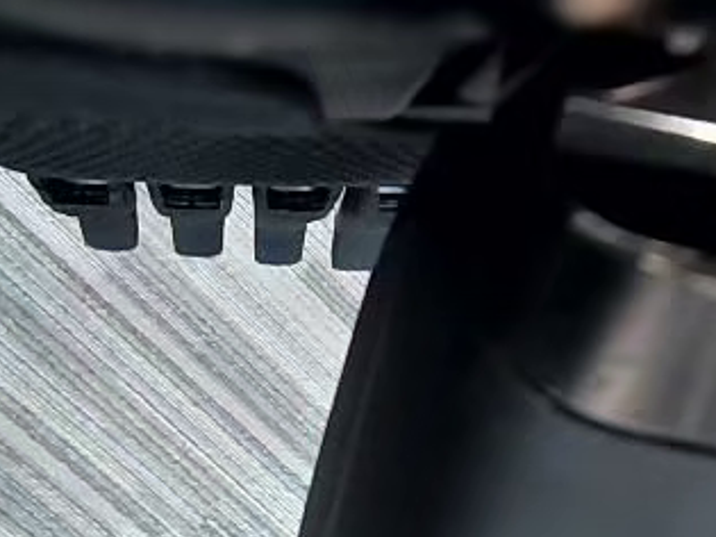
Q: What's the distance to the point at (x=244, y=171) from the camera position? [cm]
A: 7.2
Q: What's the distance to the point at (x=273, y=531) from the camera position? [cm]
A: 56.0
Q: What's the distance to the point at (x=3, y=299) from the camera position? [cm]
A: 49.3
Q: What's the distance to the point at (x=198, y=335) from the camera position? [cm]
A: 55.4
